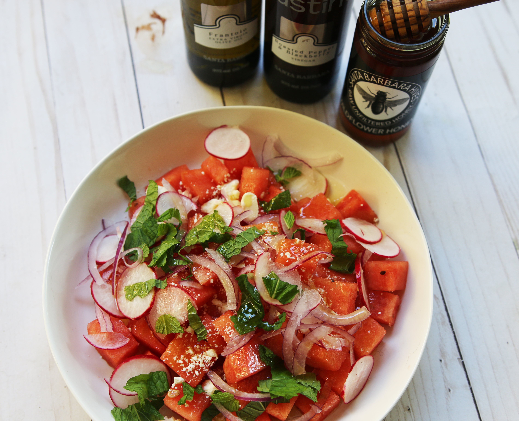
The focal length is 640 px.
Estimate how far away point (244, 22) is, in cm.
52.0
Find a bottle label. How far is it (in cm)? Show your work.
Location: (380, 99)
Opposite edges: (342, 93), (417, 105)
Size in the image = √((417 - 342)² + (105 - 93)²) = 76 px
True size ≈ 6.1 cm
Depth = focal length · true size / size in the image = 640 · 6.1 / 76 = 51.4 cm
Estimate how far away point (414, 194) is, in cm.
56.8
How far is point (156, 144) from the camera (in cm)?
53.5
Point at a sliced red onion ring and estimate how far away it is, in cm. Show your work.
Location: (295, 321)
Opposite edges: (285, 362), (312, 289)
Size in the image = √((312 - 285)² + (362 - 289)²) = 78 px
True size ≈ 5.5 cm
Depth = focal length · true size / size in the image = 640 · 5.5 / 78 = 45.1 cm
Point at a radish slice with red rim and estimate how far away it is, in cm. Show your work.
Location: (135, 370)
Opposite edges: (107, 382), (161, 361)
Size in the image = √((161 - 107)² + (382 - 361)²) = 58 px
True size ≈ 4.2 cm
Depth = focal length · true size / size in the image = 640 · 4.2 / 58 = 46.3 cm
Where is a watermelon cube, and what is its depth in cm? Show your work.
Location: (189, 357)
Opposite edges: (169, 343), (208, 370)
Size in the image = √((208 - 169)² + (370 - 343)²) = 47 px
True size ≈ 3.4 cm
Depth = focal length · true size / size in the image = 640 · 3.4 / 47 = 46.3 cm
